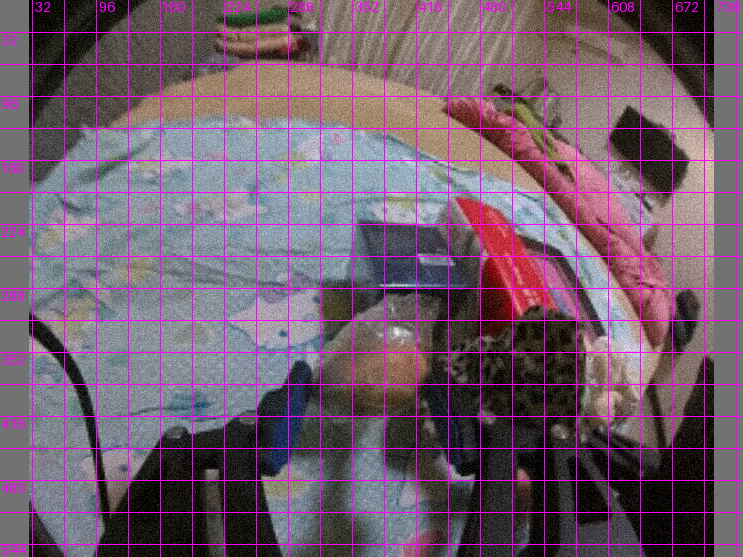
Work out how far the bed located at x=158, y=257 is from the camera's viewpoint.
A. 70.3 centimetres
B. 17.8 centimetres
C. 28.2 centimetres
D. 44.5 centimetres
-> B
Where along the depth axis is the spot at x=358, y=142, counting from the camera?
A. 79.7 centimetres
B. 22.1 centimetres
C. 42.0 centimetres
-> C
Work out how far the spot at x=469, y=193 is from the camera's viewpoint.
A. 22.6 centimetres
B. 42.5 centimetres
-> B
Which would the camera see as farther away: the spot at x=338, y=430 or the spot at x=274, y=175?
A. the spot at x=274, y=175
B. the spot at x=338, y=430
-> A
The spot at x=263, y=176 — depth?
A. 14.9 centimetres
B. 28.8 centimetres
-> B
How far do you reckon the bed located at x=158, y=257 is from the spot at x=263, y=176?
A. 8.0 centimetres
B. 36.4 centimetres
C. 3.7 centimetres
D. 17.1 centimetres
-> D
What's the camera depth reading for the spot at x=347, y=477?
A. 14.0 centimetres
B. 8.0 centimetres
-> A
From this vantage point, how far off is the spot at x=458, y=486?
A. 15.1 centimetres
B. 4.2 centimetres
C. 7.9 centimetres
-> A
